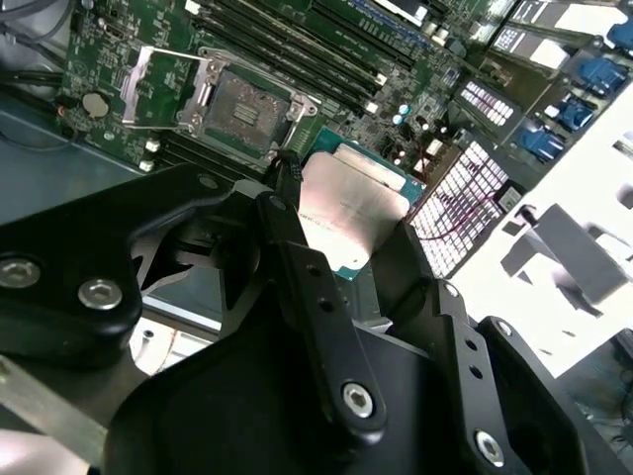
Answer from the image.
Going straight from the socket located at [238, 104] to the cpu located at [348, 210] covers 21 cm.
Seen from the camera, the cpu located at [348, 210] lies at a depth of 15 cm.
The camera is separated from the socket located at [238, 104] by 32 cm.
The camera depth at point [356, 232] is 16 cm.
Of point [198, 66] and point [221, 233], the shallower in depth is point [221, 233].
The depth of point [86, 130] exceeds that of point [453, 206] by 6 cm.
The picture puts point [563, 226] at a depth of 34 cm.
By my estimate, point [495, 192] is 24 cm from the camera.
